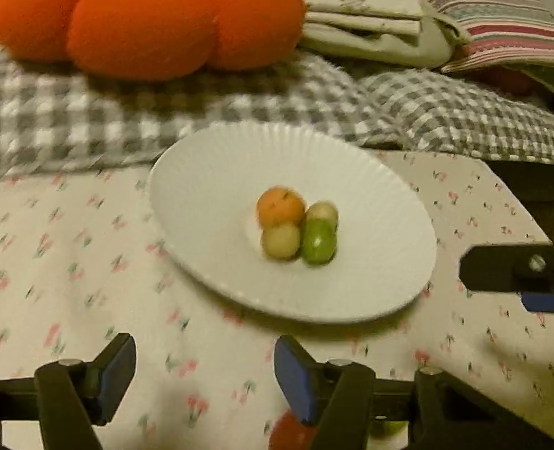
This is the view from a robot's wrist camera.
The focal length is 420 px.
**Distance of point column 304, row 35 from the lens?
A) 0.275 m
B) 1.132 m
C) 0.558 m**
C) 0.558 m

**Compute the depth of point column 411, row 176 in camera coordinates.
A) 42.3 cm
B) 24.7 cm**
A) 42.3 cm

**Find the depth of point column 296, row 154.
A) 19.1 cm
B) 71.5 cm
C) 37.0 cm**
C) 37.0 cm

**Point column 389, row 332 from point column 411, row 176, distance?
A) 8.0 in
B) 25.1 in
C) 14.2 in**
A) 8.0 in

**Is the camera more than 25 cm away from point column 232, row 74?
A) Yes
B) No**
A) Yes

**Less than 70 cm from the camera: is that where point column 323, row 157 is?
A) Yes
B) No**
A) Yes

